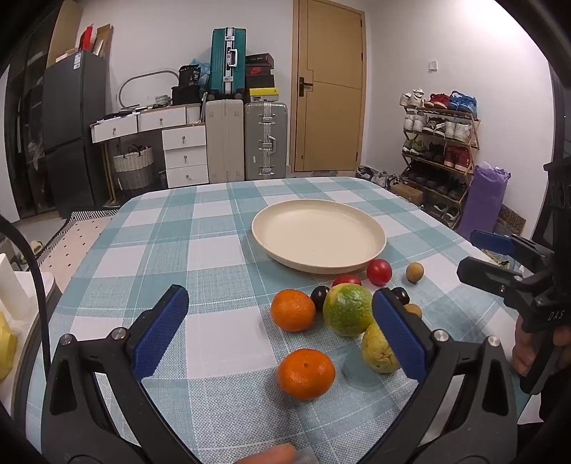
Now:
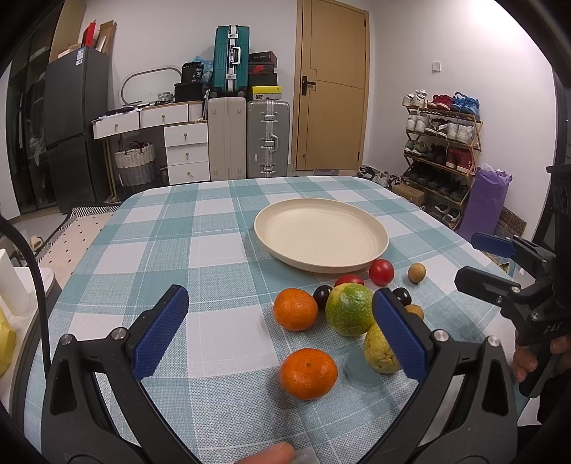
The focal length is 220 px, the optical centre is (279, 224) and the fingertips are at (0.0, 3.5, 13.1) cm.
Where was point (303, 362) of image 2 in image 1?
[301, 362]
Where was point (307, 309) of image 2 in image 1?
[304, 310]
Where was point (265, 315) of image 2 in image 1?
[263, 316]
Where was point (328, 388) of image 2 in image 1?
[326, 388]
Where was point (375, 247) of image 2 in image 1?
[372, 247]
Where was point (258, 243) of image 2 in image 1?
[256, 245]
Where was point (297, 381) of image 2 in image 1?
[295, 382]
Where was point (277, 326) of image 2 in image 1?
[275, 327]
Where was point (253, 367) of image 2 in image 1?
[252, 367]
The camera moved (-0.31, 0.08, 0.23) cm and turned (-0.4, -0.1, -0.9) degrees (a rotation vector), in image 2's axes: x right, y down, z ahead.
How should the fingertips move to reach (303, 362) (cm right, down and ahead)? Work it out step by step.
In image 1: (301, 362)
Lens distortion: too large to triangulate
Depth by eye ≈ 12.8 cm
Right of the camera ≈ 1.6 cm
Down from the camera ≈ 9.4 cm
From the fingertips = (right, down, depth) - fingertips = (1.6, 9.4, 12.8) - (0.0, 3.5, 13.1) = (1.6, 5.9, -0.3) cm
Between the fingers? no
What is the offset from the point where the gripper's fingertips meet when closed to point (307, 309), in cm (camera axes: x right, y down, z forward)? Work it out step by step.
In image 1: (304, 310)
Lens distortion: small
With the camera's turn undone = (304, 310) rotated by (0.4, 0.1, 0.9) degrees = (303, 309)
Disparity in x = 303 - 307 = -4 px, too small to triangulate
Depth by eye ≈ 17.6 cm
Right of the camera ≈ 2.4 cm
Down from the camera ≈ 7.2 cm
From the fingertips = (right, down, depth) - fingertips = (2.4, 7.2, 17.6) - (0.0, 3.5, 13.1) = (2.4, 3.7, 4.5) cm
Between the fingers? no
